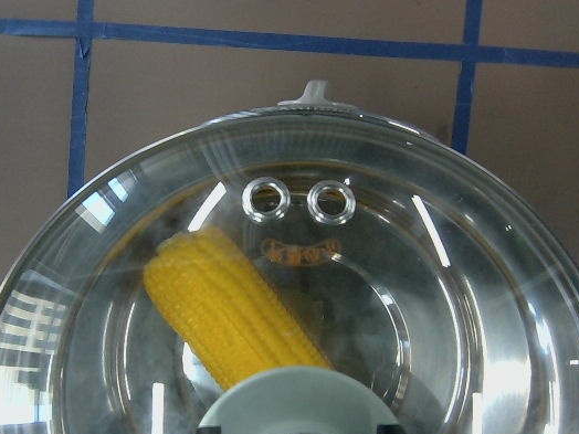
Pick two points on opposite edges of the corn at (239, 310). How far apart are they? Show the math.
Physical span: about 4.8 cm
Edge pixels: (192, 349), (269, 286)
Span in the image = sqrt((269 - 192)^2 + (349 - 286)^2) = 99 px
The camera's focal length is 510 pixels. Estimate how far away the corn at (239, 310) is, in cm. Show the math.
Distance = focal length * physical span / span in the image = 510 * 4.8 / 99 = 24.7 cm
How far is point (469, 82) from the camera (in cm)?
31.8
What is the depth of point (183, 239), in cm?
23.7
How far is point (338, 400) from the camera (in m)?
0.156
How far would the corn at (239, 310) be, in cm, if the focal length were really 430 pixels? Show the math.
Distance = focal length * physical span / span in the image = 430 * 4.8 / 99 = 20.8 cm
